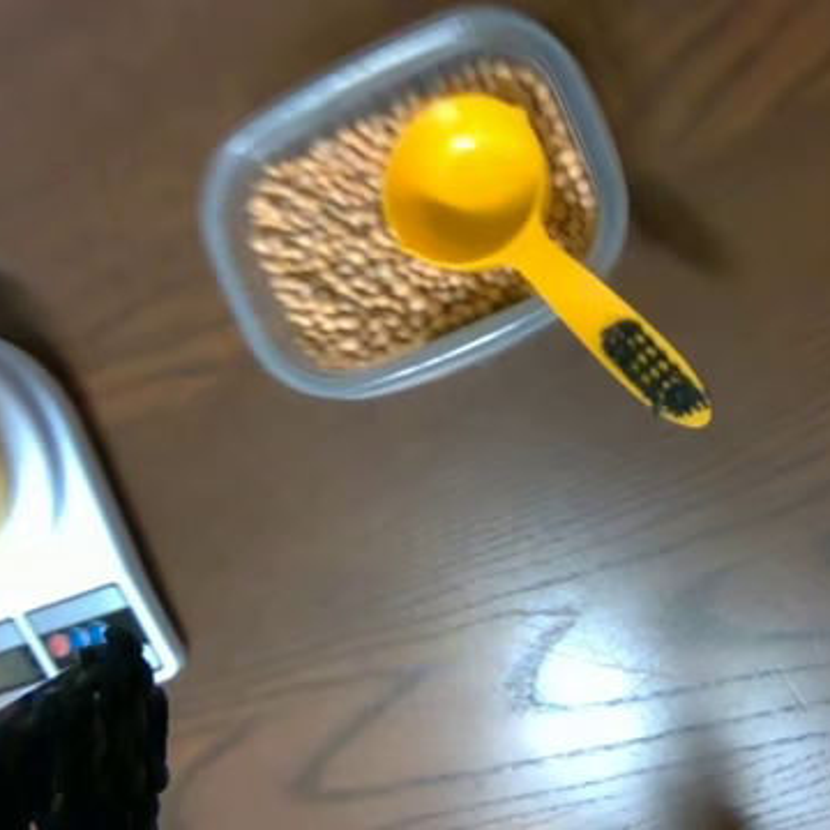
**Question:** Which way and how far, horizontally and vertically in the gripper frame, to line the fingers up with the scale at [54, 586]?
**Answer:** 0.244 m to the left / 0.181 m down

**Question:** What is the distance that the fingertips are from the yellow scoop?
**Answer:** Approx. 0.237 m

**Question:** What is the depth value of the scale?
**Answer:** Approx. 0.400 m

